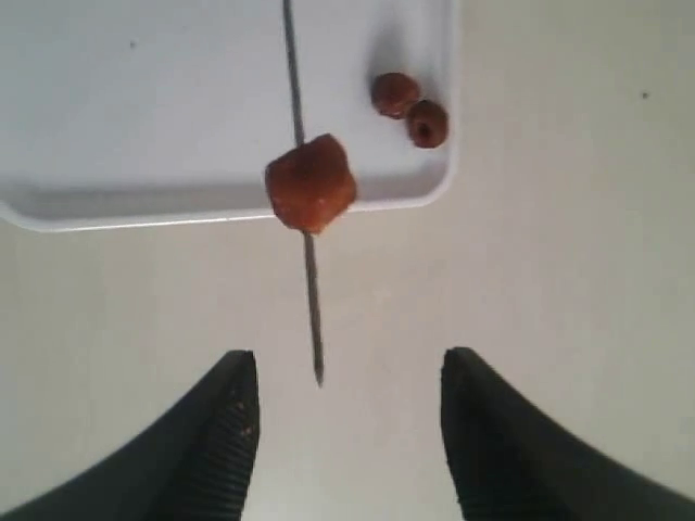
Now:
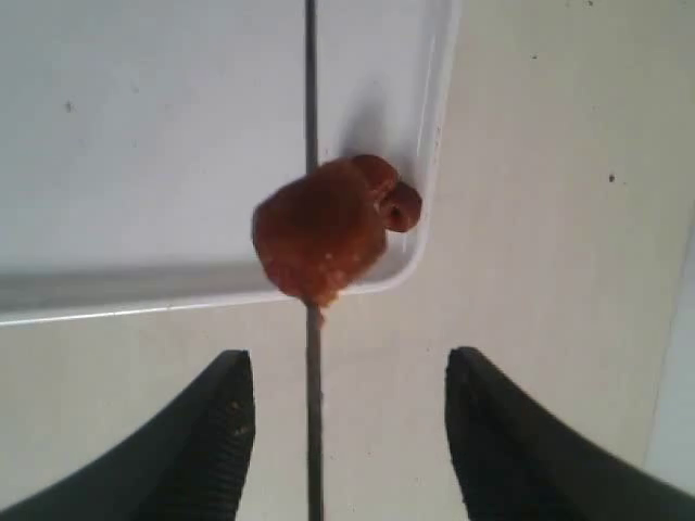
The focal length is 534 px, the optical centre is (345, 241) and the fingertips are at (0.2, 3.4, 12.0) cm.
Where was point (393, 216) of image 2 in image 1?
[421, 133]
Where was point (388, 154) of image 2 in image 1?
[412, 70]
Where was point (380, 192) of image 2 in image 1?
[405, 105]
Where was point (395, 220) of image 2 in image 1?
[424, 137]
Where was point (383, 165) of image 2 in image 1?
[407, 84]
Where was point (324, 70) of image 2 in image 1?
out of view
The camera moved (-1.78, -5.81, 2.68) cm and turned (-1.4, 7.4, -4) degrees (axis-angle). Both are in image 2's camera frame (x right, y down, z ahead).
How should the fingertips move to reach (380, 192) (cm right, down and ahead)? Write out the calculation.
Same point in image 1: (405, 105)
Lens distortion: small
With the camera's turn undone = (405, 105) rotated by (1.4, -7.4, 4) degrees = (346, 94)
Shift in y = 94 - 192 = -98 px
Pixels from centre = 94 - 241 = -147 px
Depth = (focal length × move down - pixels from centre × move ahead) / shift = (534 × (-5.81) - (-147) × 2.68) / (-98) = (-3102.54 - (-393.96)) / (-98) = -2708.58 / (-98) = 27.6 cm
Right of the camera = (x - centre x) × depth / focal length = (380 - 345) × 27.6 / 534 = 1.8 cm
Down from the camera = (y - centre y) × depth / focal length = (192 - 241) × 27.6 / 534 = -2.5 cm
From the fingertips = (right, down, depth) - fingertips = (1.8, -2.5, 27.6) - (0.2, 3.4, 12.0) = (1.6, -5.9, 15.6) cm
Between the fingers? no
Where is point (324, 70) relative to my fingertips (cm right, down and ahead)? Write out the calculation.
Same point in image 1: out of view, so can't triangulate
Depth ≈ 26.5 cm
Right of the camera = (x - centre x) × depth / focal length = (324 - 345) × 26.5 / 534 = -1.0 cm
Down from the camera = (y - centre y) × depth / focal length = (70 - 241) × 26.5 / 534 = -8.5 cm
From the fingertips = (right, down, depth) - fingertips = (-1.0, -8.5, 26.5) - (0.2, 3.4, 12.0) = (-1.2, -11.9, 14.5) cm
Between the fingers? no
